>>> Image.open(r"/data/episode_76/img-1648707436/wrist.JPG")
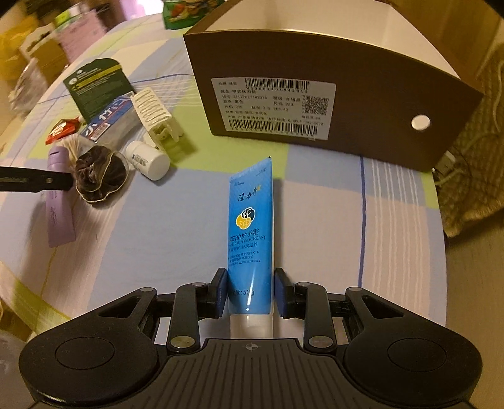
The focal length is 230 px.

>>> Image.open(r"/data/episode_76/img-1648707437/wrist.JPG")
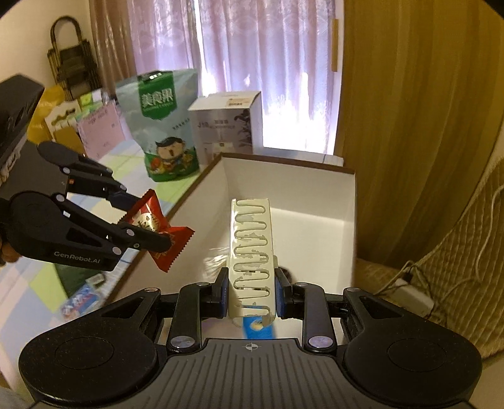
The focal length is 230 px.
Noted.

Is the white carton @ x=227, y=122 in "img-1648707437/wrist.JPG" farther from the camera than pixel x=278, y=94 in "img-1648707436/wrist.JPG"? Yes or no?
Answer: yes
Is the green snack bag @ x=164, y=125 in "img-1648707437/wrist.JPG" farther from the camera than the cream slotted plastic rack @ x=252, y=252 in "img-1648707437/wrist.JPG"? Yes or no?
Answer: yes
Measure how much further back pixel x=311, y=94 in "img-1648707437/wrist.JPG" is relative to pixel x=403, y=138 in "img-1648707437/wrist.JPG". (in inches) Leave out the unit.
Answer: 27.7
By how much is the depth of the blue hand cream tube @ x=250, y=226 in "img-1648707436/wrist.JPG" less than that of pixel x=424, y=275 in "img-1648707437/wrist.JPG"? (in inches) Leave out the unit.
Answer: 18.3
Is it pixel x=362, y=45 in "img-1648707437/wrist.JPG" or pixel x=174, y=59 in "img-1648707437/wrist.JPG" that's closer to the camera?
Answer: pixel x=362, y=45 in "img-1648707437/wrist.JPG"
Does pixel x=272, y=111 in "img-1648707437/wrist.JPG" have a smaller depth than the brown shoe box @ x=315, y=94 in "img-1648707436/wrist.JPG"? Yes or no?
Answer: no
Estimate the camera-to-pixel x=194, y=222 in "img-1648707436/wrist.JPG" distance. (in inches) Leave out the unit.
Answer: 7.5
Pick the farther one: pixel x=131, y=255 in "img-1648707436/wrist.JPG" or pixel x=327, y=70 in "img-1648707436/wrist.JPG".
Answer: pixel x=131, y=255 in "img-1648707436/wrist.JPG"
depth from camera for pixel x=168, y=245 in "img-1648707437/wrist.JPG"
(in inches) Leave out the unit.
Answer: 7.9
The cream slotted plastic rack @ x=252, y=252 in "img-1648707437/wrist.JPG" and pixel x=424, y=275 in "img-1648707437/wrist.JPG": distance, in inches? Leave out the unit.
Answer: 29.9
